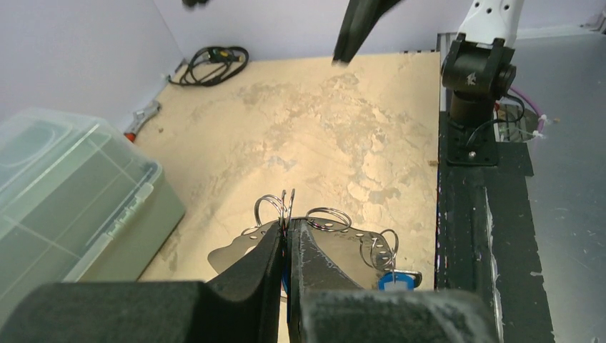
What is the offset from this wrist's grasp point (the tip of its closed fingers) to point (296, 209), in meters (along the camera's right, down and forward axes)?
(-0.009, 0.031, 0.338)

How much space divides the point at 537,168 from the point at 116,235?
22.74 inches

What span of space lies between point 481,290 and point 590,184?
21.5 centimetres

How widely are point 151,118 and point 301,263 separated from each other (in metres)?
0.780

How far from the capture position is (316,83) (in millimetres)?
696

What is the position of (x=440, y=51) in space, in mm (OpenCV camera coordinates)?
(291, -270, 668)

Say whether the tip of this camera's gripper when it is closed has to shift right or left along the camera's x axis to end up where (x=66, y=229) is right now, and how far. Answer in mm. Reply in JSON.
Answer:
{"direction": "left", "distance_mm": 273}

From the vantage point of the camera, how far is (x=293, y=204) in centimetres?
49.2

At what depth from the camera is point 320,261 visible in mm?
100

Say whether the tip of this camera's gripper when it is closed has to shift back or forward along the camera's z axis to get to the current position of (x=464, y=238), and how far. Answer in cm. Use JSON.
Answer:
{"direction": "forward", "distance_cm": 24.7}

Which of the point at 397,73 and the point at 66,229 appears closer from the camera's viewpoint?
the point at 66,229

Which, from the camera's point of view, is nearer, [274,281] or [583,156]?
[274,281]

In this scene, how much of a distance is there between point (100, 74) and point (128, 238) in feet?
1.605

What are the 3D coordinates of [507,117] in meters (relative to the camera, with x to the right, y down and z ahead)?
(0.330, -0.093, 0.501)

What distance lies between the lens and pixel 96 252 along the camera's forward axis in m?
0.371

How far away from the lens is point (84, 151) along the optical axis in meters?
0.361

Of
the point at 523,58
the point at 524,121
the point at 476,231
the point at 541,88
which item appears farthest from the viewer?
the point at 523,58

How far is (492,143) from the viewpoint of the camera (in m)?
0.470

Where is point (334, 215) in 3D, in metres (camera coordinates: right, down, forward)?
(0.041, 0.062, 0.463)

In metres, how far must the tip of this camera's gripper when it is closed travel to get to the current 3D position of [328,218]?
0.321

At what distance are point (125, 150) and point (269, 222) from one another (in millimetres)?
220

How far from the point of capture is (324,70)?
0.724 meters

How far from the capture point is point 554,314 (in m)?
0.320

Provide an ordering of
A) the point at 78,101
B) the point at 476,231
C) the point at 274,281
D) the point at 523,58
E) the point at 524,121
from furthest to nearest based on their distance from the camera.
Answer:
the point at 78,101, the point at 523,58, the point at 524,121, the point at 476,231, the point at 274,281

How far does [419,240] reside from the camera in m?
0.411

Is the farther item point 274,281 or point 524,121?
point 524,121

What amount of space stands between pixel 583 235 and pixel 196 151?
63.2 cm
